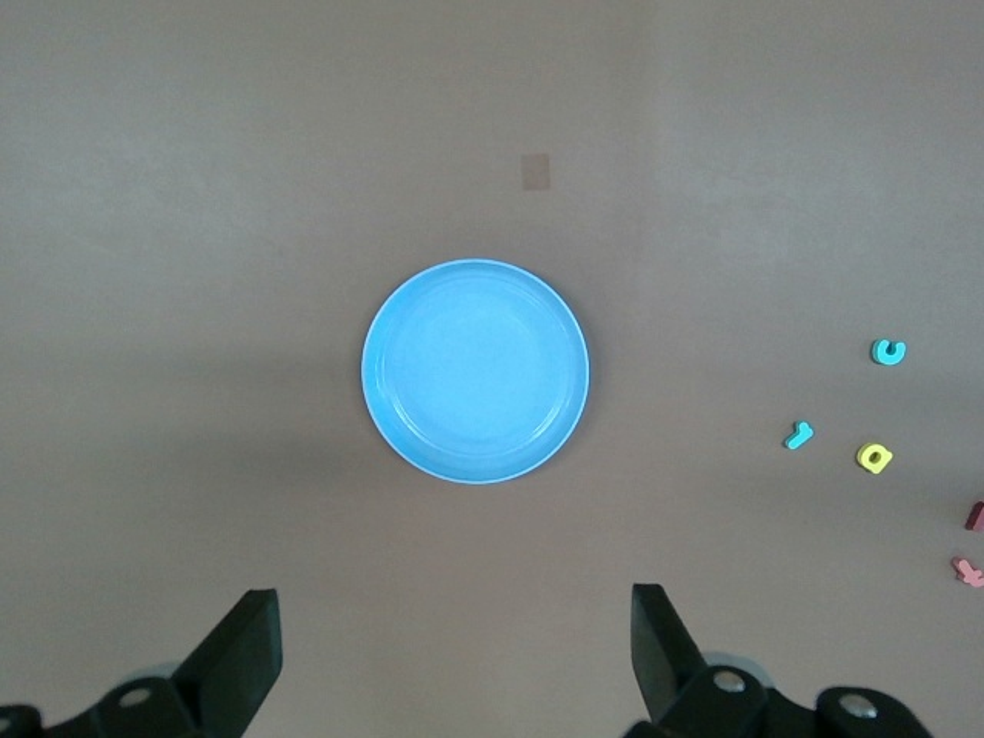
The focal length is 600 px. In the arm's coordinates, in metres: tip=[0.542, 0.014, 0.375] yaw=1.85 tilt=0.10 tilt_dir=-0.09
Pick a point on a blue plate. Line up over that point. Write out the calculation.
Blue plate: at (477, 352)
Where the gripper would land: (500, 370)
Offset right in the image ≈ -0.020 m
Offset up in the image ≈ 0.016 m
Image right, in the arm's axes = (cos(yaw), sin(yaw)) = (cos(1.85), sin(1.85)) = (-0.276, 0.961)
Image up, in the arm's axes = (-sin(yaw), cos(yaw)) = (-0.961, -0.276)
Move = offset right × image right + offset up × image up = -0.020 × (-0.276, 0.961) + 0.016 × (-0.961, -0.276) = (-0.010, -0.024) m
New position = tip + move = (0.542, 0.014) + (-0.010, -0.024) = (0.532, -0.010) m
Length of the move = √((-0.010)² + (-0.024)²) = 0.026 m
Lined up already (within 0.02 m)? 0.026 ≥ 0.02, so no
